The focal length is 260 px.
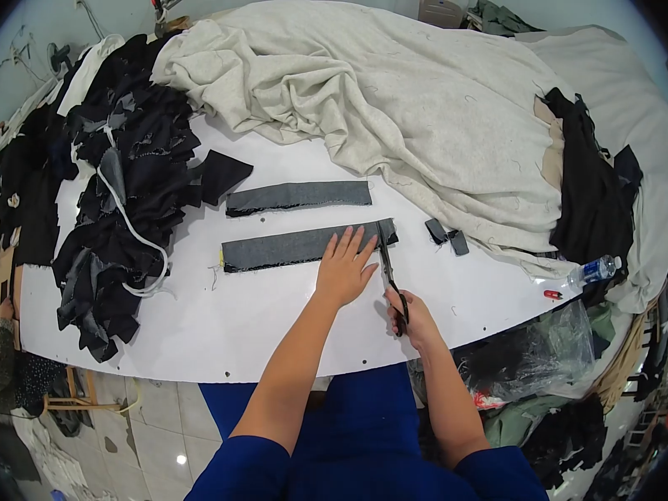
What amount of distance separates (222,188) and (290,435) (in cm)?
49.0

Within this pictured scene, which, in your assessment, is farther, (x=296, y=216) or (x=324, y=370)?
(x=296, y=216)

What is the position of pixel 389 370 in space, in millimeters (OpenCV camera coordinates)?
(129, 272, 529)

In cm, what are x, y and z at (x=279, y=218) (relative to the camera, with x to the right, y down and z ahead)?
(-11.2, -6.6, 52.4)

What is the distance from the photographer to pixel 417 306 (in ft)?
1.407

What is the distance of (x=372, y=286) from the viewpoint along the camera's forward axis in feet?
1.663

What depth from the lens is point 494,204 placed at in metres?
0.519

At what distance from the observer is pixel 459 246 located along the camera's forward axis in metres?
0.542

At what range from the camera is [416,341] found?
0.409 m

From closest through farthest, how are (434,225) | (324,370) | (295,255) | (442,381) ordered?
1. (442,381)
2. (324,370)
3. (295,255)
4. (434,225)

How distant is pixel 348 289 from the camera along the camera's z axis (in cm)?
46.2

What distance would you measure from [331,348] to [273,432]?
238mm

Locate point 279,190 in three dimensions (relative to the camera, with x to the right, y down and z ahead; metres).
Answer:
(-0.115, -0.127, 0.529)

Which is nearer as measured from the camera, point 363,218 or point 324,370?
point 324,370

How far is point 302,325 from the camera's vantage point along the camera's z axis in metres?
0.381

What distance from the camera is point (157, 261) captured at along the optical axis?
42.0 cm

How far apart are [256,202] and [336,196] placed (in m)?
0.171

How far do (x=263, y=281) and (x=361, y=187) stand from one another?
29.5 cm

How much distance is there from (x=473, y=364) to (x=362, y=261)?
754mm

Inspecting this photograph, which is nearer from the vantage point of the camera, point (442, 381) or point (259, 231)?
point (442, 381)

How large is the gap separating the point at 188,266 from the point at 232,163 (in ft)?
0.865

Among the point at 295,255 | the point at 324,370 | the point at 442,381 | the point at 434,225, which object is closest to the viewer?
the point at 442,381

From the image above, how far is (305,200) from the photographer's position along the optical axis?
0.534 meters
